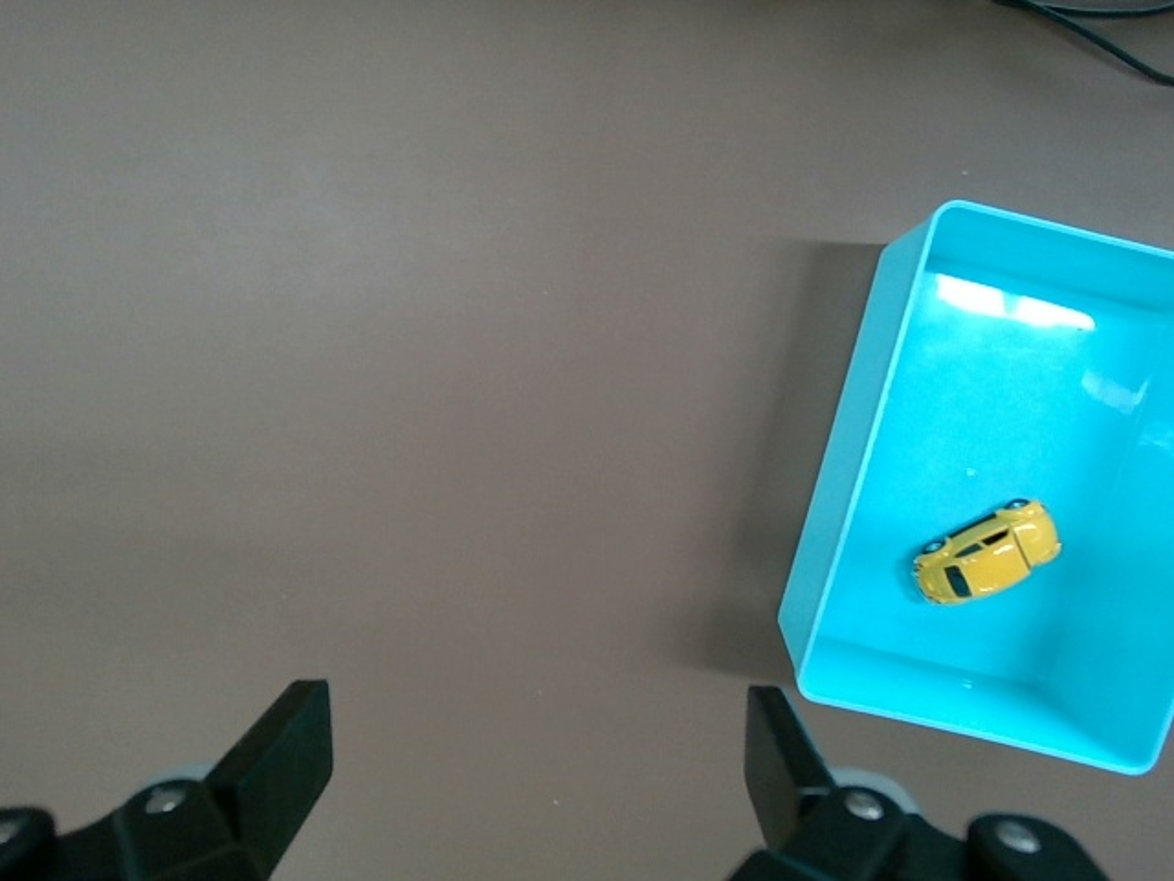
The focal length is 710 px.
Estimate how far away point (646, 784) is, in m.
0.574
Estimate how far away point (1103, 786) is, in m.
0.568
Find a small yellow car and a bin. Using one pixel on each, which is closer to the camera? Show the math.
Small yellow car: pixel (987, 551), depth ≈ 51.0 cm
Bin: pixel (835, 533), depth ≈ 45.6 cm
Comparison: 45.6 < 51.0
Closer to the camera: bin
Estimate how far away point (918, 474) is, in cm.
54.1
